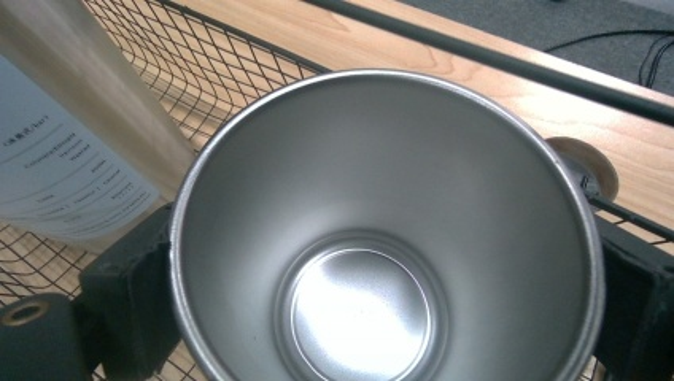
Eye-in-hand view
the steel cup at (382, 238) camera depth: 0.112 metres
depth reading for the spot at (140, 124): 0.148 metres
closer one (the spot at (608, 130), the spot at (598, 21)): The spot at (608, 130)
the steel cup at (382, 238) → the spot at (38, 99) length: 0.115 metres
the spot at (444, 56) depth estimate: 0.240 metres
